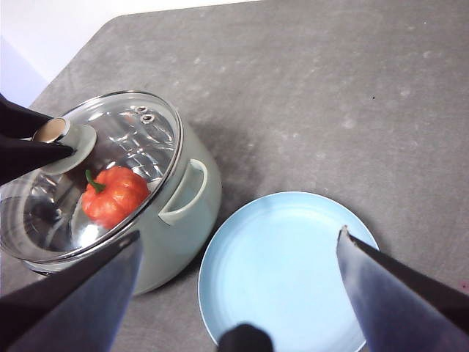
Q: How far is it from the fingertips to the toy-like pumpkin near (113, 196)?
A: Approximately 290 millimeters
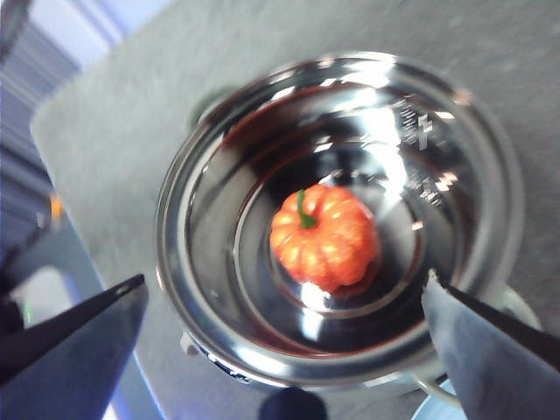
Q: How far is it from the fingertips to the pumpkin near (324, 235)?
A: Approximately 142 millimeters
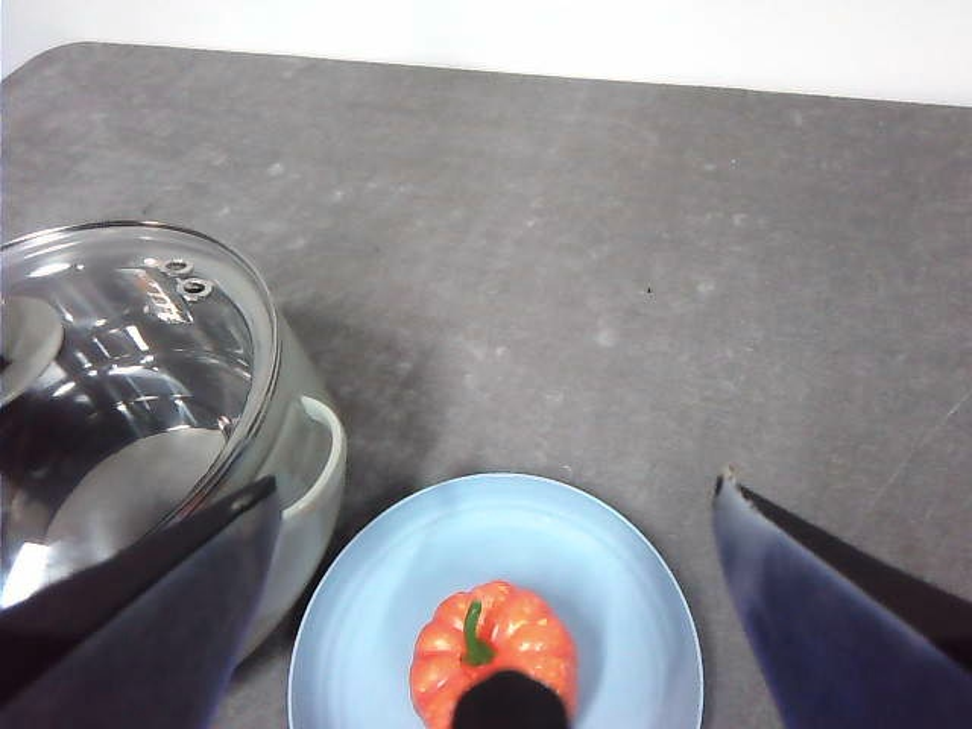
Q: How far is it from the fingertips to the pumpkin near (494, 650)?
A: Approximately 201 millimeters
